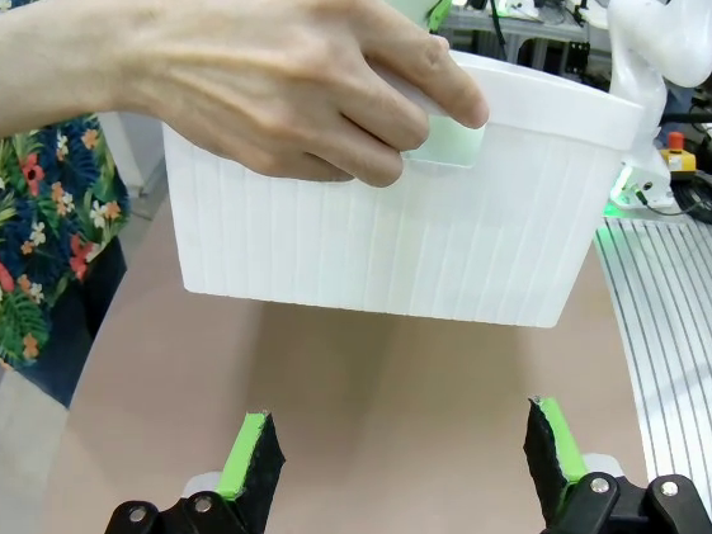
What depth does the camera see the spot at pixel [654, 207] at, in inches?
Somewhere near 30.7 in.
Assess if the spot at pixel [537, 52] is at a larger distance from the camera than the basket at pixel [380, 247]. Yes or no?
Yes.
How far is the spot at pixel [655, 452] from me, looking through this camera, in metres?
The camera is 0.493 m from the spot at pixel [655, 452].
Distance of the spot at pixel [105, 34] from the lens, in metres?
Maybe 0.140 m.
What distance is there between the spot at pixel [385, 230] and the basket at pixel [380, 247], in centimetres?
About 1.2 cm apart.
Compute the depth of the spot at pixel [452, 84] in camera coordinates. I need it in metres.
The depth is 0.166 m.
